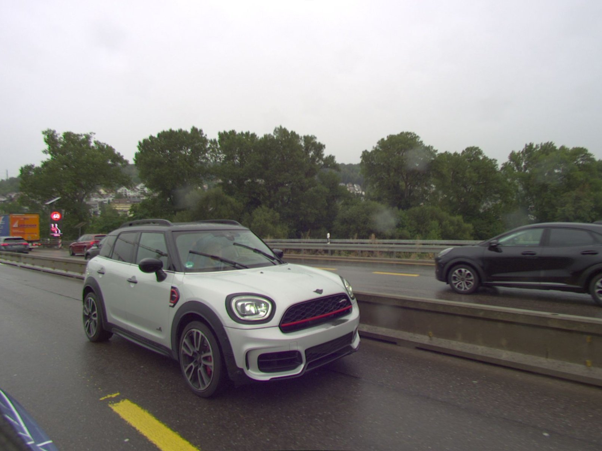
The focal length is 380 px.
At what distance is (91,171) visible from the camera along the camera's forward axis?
75.3 m

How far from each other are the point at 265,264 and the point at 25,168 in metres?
93.5

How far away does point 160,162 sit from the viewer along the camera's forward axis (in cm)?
7792

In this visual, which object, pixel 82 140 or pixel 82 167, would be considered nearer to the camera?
pixel 82 167

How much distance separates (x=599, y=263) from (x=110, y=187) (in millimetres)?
86689

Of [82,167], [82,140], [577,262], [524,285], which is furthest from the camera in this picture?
[82,140]

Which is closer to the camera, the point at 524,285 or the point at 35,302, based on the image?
the point at 524,285

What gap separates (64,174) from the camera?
73928 millimetres

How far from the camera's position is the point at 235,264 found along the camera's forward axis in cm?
456

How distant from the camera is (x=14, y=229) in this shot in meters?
39.0

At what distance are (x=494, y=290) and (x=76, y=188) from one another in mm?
83033

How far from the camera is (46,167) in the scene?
245 ft

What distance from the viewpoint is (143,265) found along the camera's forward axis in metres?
4.75

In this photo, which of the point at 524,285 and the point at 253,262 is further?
the point at 524,285

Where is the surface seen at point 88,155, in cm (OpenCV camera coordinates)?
(-4307, -1387, 7739)

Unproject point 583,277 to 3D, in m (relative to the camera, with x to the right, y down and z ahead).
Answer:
(5.10, 0.91, 6.64)

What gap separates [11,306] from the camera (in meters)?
7.85

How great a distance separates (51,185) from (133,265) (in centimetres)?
8991

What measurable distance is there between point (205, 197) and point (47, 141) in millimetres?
32713

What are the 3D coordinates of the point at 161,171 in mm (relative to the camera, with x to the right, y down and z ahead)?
(-29198, -11036, 79381)

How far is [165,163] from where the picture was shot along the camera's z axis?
79.4 meters

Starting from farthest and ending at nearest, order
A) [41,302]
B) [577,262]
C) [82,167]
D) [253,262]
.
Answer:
[82,167]
[41,302]
[577,262]
[253,262]

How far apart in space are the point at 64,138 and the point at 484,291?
89462 millimetres
